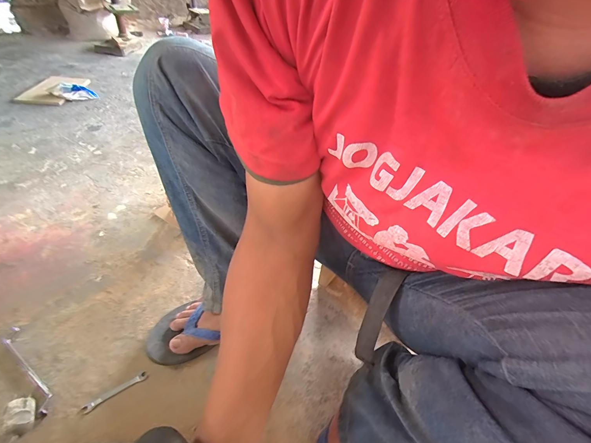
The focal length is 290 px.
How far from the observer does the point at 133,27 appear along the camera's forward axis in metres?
1.91

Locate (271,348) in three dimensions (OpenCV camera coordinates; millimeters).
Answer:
(-27, 140, 315)

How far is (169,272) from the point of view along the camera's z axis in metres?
0.63

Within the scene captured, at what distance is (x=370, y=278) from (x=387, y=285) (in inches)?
2.22

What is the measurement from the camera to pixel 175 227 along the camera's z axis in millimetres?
736

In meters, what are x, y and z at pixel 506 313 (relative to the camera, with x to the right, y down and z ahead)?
(0.128, 0.056, 0.179)

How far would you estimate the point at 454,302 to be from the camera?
0.23 meters

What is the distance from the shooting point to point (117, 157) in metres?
0.94

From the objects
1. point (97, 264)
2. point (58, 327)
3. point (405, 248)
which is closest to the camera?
point (405, 248)

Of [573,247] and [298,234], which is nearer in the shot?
[573,247]

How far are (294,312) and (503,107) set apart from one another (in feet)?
0.88

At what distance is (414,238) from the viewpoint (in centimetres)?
20.3

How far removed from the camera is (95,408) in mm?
432

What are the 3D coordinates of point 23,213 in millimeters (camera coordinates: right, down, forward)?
(-704, -19, 711)

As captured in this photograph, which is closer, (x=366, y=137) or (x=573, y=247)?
(x=573, y=247)

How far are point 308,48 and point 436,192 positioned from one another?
0.12 metres

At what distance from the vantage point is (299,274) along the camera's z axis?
1.101 feet

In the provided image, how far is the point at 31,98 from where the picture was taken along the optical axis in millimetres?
1206

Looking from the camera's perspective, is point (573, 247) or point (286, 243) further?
point (286, 243)

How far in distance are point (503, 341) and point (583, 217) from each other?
0.08 metres

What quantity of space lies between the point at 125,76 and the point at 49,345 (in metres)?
1.50

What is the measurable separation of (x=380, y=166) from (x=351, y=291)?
0.49 metres

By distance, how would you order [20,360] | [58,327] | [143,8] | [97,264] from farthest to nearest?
1. [143,8]
2. [97,264]
3. [58,327]
4. [20,360]
